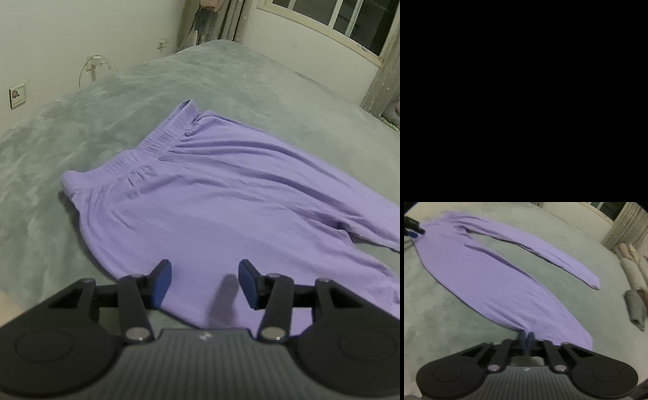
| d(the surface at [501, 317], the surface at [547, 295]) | 99 mm. |
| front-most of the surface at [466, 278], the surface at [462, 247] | The surface at [466, 278]. |
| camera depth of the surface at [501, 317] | 158 mm. |
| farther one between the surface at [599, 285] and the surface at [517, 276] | The surface at [599, 285]. |
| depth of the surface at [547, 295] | 211 mm. |
